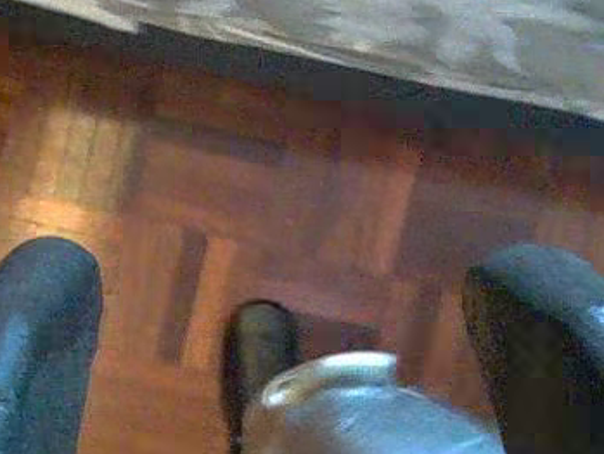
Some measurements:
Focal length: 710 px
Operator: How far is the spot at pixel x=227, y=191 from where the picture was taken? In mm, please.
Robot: 661 mm
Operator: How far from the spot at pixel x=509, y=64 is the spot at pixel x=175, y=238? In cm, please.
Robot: 35.9 cm
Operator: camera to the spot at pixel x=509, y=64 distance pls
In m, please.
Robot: 0.410 m
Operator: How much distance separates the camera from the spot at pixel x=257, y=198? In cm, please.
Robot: 66.4 cm
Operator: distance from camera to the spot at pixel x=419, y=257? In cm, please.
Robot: 68.3 cm
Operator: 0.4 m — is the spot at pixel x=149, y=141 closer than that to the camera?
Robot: no
